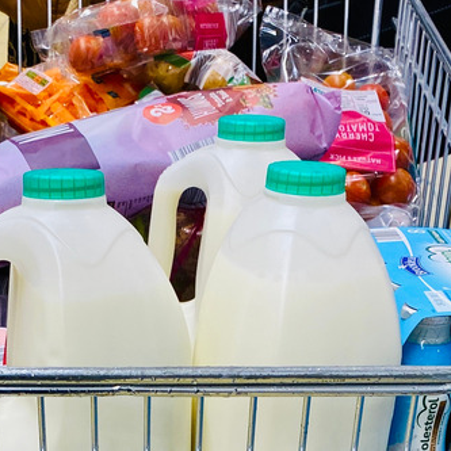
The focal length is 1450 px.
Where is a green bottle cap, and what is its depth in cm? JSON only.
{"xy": [62, 184], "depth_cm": 77.9}
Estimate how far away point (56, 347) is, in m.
0.771
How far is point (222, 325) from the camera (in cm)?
79.0
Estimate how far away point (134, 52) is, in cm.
116.3
